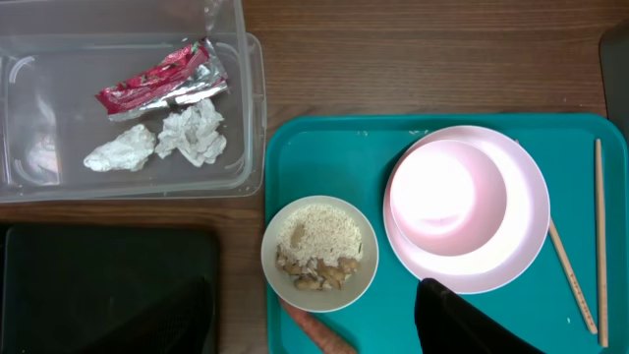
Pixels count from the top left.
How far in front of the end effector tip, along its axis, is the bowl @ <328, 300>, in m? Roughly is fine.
0.18m

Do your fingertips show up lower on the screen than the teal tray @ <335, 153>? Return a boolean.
true

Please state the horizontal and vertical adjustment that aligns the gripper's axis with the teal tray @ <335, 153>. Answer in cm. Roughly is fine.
2cm right, 7cm down

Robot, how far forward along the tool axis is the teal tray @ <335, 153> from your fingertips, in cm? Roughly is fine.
28cm

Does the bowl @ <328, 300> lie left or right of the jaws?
right

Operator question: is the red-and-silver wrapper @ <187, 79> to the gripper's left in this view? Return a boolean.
true

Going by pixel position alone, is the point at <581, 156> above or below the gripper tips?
above

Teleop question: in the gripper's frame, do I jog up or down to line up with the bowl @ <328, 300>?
down

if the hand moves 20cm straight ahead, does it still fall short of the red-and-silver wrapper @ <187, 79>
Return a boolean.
true

